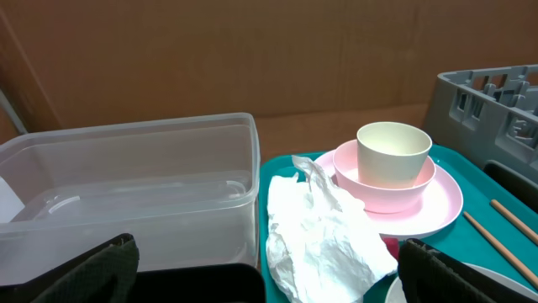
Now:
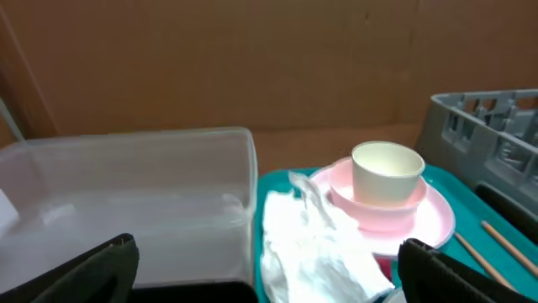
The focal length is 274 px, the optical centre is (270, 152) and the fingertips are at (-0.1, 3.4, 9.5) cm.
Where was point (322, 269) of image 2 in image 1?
[328, 250]
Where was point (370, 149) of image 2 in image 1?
[375, 129]
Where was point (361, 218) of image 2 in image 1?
[367, 199]
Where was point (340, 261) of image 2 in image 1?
[347, 242]
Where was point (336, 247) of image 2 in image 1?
[342, 228]
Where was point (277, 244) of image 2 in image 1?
[282, 227]
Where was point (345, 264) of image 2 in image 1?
[352, 246]
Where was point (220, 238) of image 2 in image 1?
[223, 222]
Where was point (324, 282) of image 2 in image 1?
[330, 263]
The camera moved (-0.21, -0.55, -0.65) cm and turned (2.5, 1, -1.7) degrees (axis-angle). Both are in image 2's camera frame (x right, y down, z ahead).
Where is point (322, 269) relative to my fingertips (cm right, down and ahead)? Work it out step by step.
In image 1: (328, 250)
Lens distortion: small
Corrected for the turn = (328, 250) rotated by (-2.5, -1, 1.7) degrees = (321, 265)
Shift in y = 265 − 269 = -4 px, too small to triangulate
Depth ≈ 24.7 cm
Right of the camera = (x − centre x) × depth ÷ focal length = (322 − 270) × 24.7 ÷ 274 = 4.7 cm
Down from the camera = (y − centre y) × depth ÷ focal length = (269 − 152) × 24.7 ÷ 274 = 10.5 cm
From the fingertips = (right, down, depth) − fingertips = (4.7, 10.5, 24.7) − (-0.1, 3.4, 9.5) = (4.8, 7.1, 15.2) cm
Between the fingers? no
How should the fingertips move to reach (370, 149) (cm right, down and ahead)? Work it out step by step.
In image 1: (375, 129)
Lens distortion: small
Corrected for the turn = (375, 129) rotated by (-2.5, -1, 1.7) degrees = (370, 144)
Shift in y = 144 − 149 = -5 px, too small to triangulate
Depth ≈ 33.3 cm
Right of the camera = (x − centre x) × depth ÷ focal length = (370 − 270) × 33.3 ÷ 274 = 12.2 cm
Down from the camera = (y − centre y) × depth ÷ focal length = (149 − 152) × 33.3 ÷ 274 = -0.4 cm
From the fingertips = (right, down, depth) − fingertips = (12.2, -0.4, 33.3) − (-0.1, 3.4, 9.5) = (12.3, -3.8, 23.8) cm
Between the fingers? no
